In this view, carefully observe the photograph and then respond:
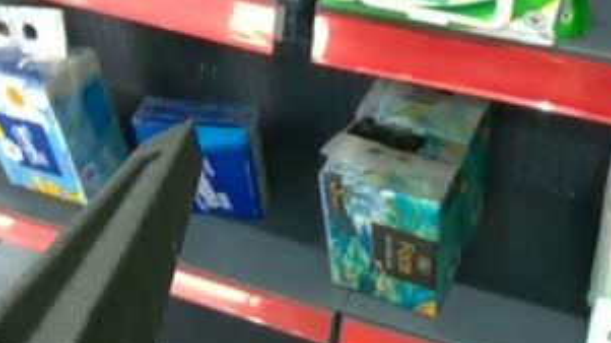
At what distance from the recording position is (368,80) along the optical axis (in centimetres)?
87.0

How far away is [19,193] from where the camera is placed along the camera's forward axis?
914 millimetres

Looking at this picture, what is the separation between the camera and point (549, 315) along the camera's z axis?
72.9cm

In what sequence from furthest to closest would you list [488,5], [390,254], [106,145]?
[106,145] → [390,254] → [488,5]

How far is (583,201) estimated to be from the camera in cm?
84.6

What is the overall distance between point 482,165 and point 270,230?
27.4 cm

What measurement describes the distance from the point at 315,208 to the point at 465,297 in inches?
9.00

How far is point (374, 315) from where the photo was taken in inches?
29.25

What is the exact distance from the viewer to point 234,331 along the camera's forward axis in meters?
1.119

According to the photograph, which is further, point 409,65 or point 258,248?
point 258,248

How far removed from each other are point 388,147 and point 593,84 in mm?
261

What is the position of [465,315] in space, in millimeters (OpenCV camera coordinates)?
(181, 163, 737)

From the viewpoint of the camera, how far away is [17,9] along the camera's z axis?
82.5 cm

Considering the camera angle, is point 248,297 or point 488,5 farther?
point 248,297

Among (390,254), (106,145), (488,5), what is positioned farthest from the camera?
(106,145)

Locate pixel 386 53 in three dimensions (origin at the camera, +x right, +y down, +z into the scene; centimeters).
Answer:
(6.0, -8.6, 48.9)

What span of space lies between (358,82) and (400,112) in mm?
175

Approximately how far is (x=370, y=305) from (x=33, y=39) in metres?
0.495

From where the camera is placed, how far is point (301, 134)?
0.966 m

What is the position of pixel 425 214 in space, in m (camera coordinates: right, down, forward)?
(0.116, 0.042, 0.637)

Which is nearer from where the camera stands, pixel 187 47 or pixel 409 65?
pixel 409 65

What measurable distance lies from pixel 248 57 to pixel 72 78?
224mm

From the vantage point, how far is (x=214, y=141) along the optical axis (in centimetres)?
78.4
